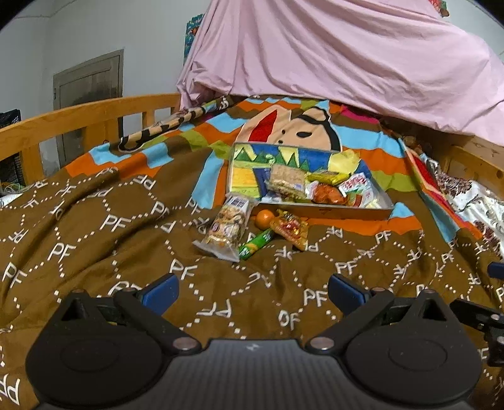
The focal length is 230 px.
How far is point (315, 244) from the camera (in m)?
0.362
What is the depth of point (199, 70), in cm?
79.6
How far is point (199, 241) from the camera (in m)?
0.287
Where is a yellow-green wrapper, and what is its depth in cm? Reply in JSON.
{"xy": [327, 176], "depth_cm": 49.0}
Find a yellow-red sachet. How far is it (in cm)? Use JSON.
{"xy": [291, 229], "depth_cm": 36.8}
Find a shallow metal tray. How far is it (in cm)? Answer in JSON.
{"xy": [346, 214], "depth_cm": 43.4}
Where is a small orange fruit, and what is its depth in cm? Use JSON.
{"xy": [264, 219], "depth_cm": 37.8}
